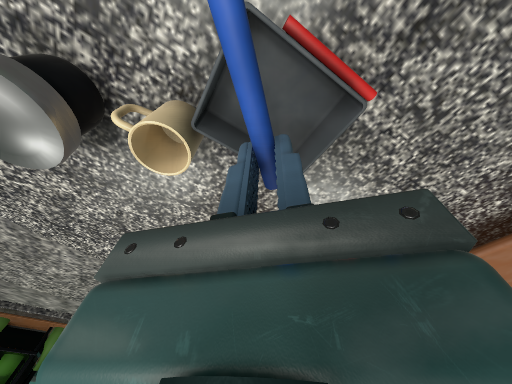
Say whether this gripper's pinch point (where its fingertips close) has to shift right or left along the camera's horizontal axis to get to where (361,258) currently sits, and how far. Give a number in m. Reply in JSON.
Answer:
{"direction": "right", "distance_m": 0.019}

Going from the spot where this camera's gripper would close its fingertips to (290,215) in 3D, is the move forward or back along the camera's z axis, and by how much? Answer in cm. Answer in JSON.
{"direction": "back", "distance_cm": 8.4}

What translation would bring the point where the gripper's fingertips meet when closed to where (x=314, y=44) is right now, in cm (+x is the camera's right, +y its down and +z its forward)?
(6.6, -15.5, 10.0)

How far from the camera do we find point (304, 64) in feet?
0.896

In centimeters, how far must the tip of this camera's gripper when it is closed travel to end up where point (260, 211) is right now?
34.1

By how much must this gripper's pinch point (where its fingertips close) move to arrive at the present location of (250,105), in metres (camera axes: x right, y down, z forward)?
(-0.011, -0.018, -0.037)

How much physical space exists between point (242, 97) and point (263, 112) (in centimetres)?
1.5

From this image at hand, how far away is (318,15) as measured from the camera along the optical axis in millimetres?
243

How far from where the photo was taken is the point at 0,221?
555mm

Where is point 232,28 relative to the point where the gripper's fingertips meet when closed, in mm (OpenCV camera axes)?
(-19, -43, -60)

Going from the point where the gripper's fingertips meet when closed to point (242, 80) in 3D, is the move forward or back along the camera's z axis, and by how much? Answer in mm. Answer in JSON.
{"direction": "back", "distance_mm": 45}

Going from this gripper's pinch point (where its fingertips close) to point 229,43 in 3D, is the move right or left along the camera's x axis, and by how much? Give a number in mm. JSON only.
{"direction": "left", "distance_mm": 21}

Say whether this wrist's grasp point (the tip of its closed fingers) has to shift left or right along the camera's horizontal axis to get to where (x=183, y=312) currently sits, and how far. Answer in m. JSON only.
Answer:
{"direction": "left", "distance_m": 0.026}

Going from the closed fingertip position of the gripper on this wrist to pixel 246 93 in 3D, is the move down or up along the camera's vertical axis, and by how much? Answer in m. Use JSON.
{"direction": "up", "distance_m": 0.022}

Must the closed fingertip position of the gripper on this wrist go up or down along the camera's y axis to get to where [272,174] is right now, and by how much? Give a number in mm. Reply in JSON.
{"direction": "down", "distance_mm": 19}

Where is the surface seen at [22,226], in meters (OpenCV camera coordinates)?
(-0.673, 0.099, 0.567)

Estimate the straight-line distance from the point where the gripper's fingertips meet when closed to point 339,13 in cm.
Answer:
22.9

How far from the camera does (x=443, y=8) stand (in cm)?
23.4

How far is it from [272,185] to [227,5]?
105 millimetres
